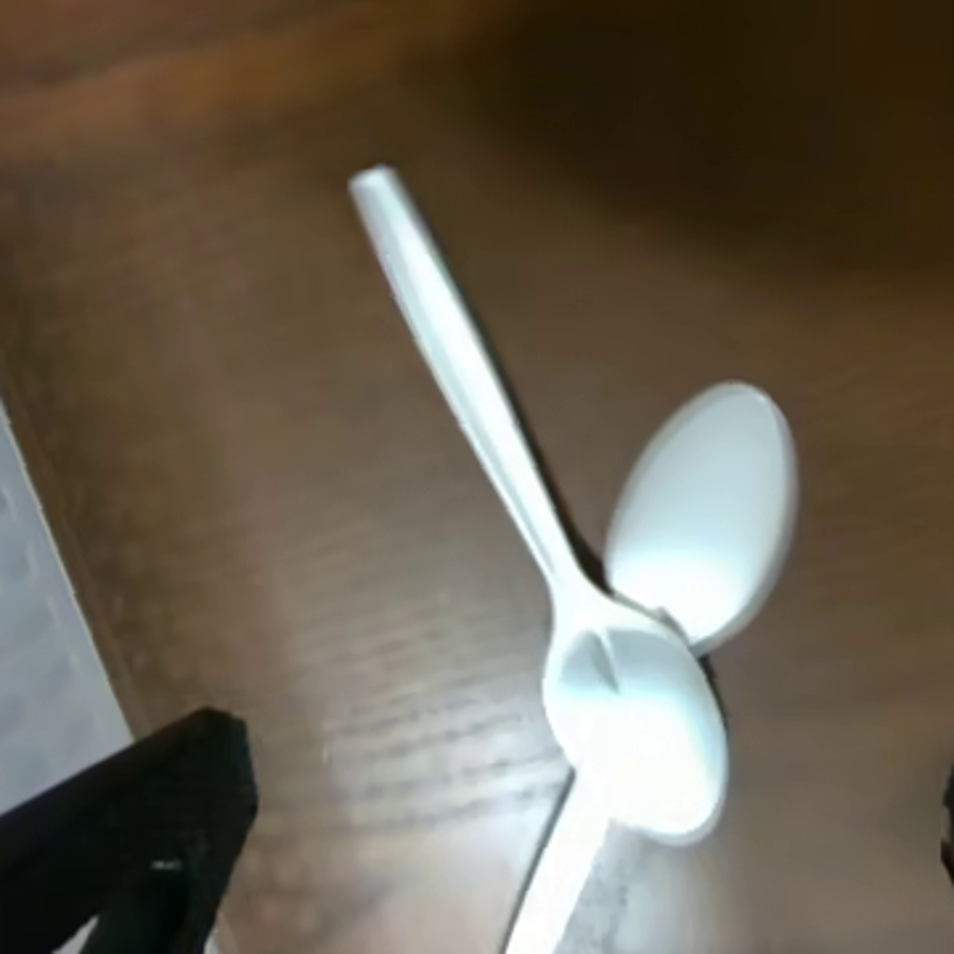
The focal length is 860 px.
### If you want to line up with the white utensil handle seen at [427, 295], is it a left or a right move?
For the white utensil handle seen at [427, 295], it's left.

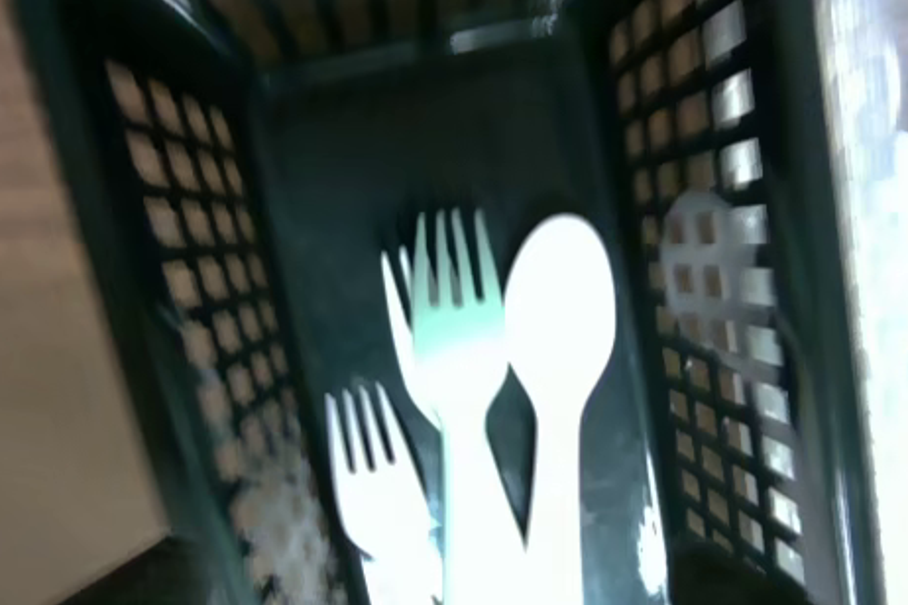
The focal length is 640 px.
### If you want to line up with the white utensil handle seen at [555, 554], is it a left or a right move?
For the white utensil handle seen at [555, 554], it's right.

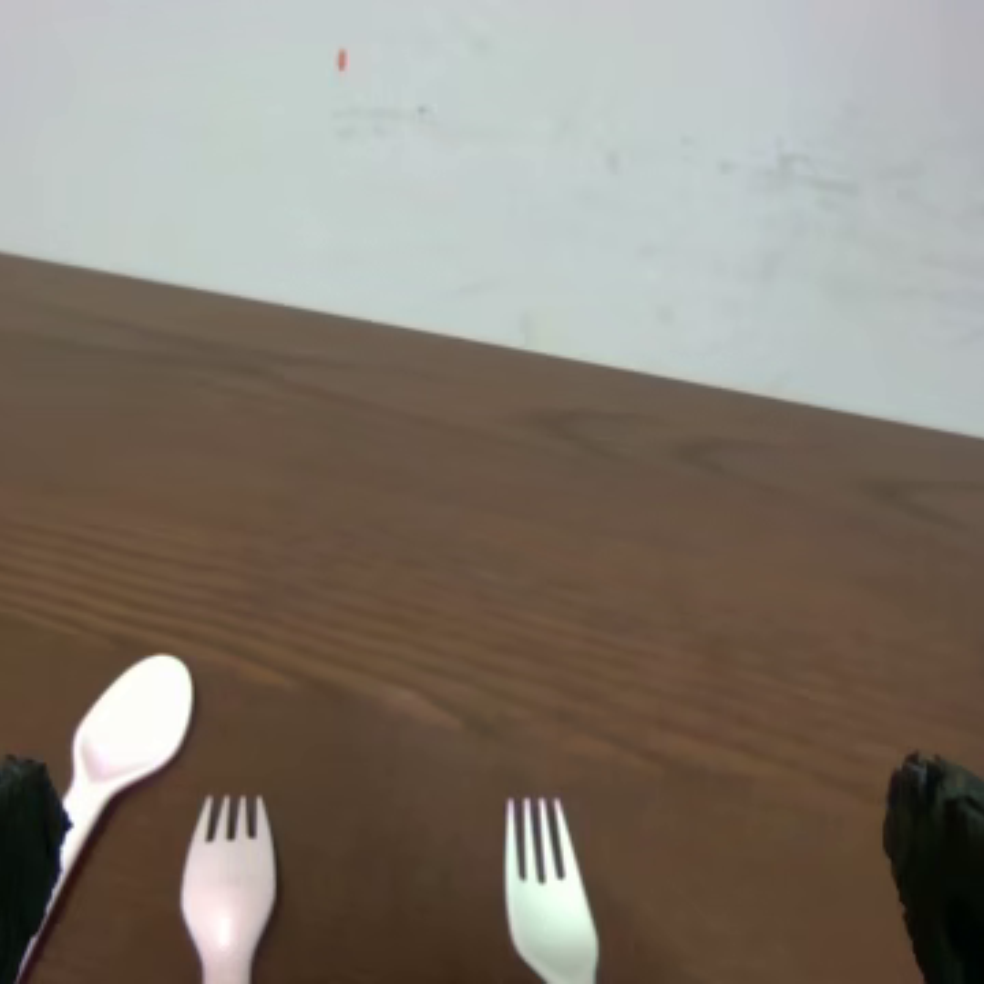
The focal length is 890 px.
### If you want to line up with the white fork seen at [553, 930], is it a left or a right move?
For the white fork seen at [553, 930], it's right.

